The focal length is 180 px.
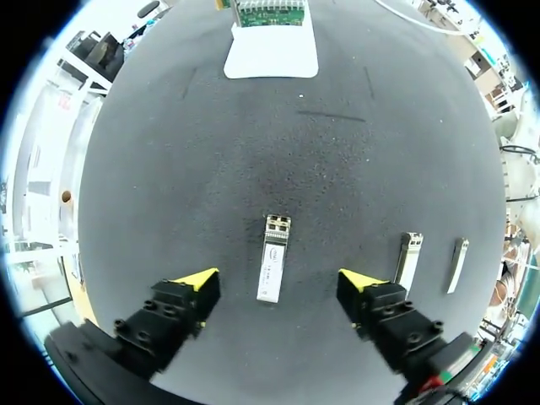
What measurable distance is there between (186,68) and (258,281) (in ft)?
0.675

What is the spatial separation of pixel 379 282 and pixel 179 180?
0.144 metres

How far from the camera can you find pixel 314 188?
0.110 m

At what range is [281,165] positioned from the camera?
0.112m

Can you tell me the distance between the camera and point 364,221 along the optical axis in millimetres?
108

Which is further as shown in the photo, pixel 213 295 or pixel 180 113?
pixel 180 113

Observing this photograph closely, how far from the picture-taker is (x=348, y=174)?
110 mm

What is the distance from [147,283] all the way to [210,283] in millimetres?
75

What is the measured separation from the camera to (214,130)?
0.116 meters

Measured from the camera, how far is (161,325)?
0.047 metres

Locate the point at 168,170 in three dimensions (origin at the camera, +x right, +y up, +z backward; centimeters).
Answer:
(-8.4, 2.7, -11.5)

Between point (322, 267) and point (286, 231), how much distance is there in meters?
0.034

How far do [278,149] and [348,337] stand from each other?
15.0cm

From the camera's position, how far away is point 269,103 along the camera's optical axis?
11.5 centimetres

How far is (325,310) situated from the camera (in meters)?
0.104

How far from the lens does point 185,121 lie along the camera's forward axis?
0.385 feet

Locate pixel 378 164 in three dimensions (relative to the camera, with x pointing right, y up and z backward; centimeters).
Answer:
(7.2, 3.0, -11.0)

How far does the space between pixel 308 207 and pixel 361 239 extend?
4.2 centimetres

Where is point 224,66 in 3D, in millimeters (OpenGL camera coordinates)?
(-49, 128, -119)
